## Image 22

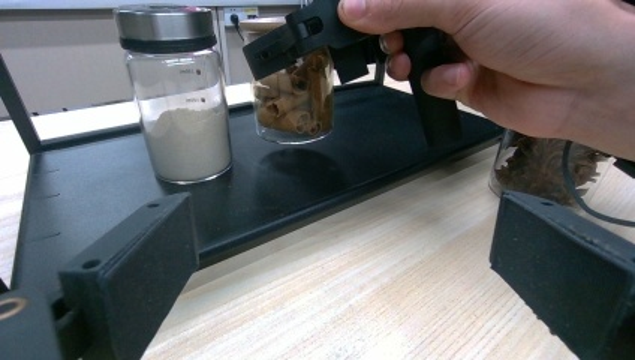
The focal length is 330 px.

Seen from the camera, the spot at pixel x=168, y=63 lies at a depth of 19.8cm.
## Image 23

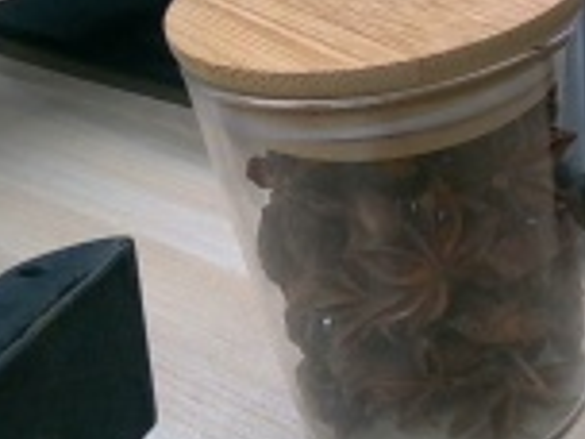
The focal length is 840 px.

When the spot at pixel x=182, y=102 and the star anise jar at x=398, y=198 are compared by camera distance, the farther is the spot at pixel x=182, y=102.
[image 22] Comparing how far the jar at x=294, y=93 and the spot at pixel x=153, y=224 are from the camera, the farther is the jar at x=294, y=93.
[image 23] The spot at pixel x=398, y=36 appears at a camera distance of 11.4cm.
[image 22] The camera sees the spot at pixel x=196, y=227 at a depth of 19.6cm.
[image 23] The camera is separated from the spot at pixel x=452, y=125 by 11.5cm.
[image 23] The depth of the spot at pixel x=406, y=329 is 13.5cm.
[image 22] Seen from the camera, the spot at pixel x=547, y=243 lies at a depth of 7.3cm.
